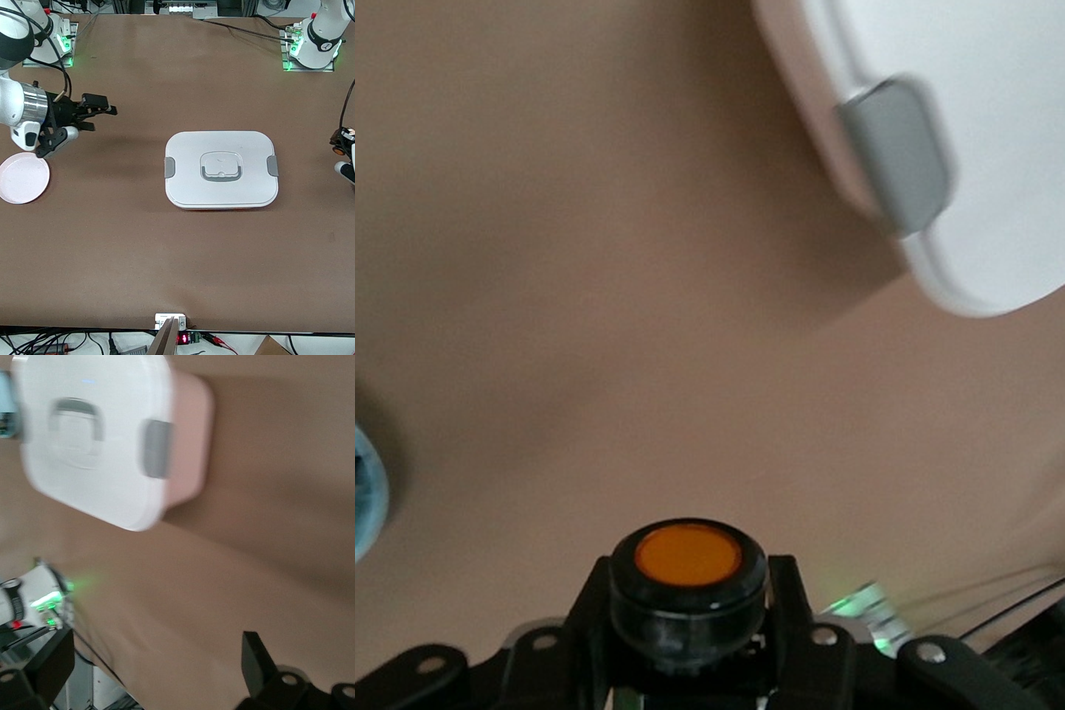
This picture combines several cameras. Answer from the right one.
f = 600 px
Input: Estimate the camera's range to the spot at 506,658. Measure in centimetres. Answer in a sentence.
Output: The z-distance from the camera to the spot at 506,658 is 11.5 centimeters.
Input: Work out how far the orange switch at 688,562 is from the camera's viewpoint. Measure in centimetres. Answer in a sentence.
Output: The image puts the orange switch at 688,562 at a depth of 12.8 centimeters.
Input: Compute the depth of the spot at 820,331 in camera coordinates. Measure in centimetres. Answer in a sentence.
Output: The estimated depth of the spot at 820,331 from the camera is 46.1 centimeters.
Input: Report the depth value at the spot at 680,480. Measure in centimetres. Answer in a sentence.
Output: The spot at 680,480 lies at roughly 48.8 centimeters from the camera.
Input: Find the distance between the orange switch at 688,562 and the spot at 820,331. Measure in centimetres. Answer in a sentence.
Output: Going straight from the orange switch at 688,562 to the spot at 820,331 covers 35.0 centimeters.
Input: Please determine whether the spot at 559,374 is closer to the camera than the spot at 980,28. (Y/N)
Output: N.
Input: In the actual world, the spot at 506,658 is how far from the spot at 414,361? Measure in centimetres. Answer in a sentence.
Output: The estimated distance from the spot at 414,361 to the spot at 506,658 is 31.7 centimeters.
